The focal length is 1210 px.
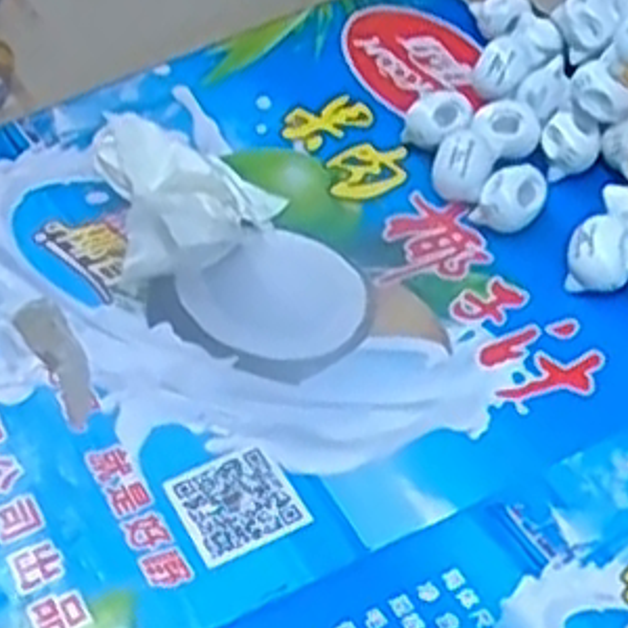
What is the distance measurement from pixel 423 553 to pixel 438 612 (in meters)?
0.019

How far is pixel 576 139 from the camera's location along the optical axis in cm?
45.2

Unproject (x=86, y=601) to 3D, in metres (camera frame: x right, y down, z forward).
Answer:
(-0.066, 0.084, 0.346)

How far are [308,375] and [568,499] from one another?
0.308 feet

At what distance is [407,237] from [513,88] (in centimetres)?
7.8

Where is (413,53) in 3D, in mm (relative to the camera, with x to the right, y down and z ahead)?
(41, -110, 519)

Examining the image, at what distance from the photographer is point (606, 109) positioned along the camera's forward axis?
44.4 centimetres

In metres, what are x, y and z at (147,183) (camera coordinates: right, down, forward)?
(-0.058, -0.045, 0.419)

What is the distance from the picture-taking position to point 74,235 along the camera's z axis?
0.456 meters

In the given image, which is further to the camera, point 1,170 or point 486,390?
point 1,170

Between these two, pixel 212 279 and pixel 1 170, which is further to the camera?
pixel 1 170

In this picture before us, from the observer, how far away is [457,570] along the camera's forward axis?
13.76 inches

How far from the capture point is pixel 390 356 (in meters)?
0.406

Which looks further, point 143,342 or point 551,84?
point 551,84

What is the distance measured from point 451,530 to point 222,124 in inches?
8.17

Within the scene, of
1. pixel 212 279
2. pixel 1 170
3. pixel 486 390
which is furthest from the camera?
pixel 1 170

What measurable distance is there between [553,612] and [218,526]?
10.0 cm

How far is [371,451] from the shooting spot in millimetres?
381

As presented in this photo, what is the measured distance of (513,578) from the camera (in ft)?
1.141

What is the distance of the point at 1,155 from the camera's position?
1.597ft

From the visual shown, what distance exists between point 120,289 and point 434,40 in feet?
0.607

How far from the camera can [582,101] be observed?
1.459 feet

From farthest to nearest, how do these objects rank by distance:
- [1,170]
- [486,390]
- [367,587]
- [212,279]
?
[1,170]
[212,279]
[486,390]
[367,587]
